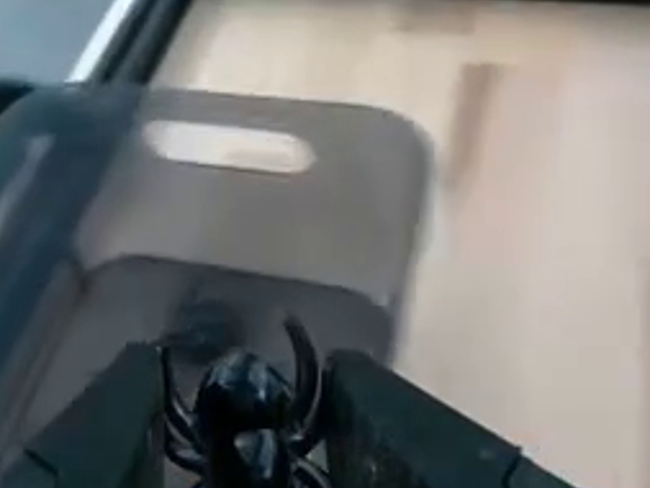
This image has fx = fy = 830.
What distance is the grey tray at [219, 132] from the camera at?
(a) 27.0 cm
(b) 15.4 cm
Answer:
(a) 27.0 cm
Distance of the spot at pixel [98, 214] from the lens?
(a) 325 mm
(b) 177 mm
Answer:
(a) 325 mm
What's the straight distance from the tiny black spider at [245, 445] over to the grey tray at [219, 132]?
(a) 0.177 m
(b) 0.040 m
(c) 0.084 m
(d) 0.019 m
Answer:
(a) 0.177 m
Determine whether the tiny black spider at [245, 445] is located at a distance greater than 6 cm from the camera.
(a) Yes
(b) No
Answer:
(a) Yes
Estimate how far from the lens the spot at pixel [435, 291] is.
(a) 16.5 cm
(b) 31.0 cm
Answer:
(b) 31.0 cm
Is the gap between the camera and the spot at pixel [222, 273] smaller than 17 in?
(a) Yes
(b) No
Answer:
(a) Yes
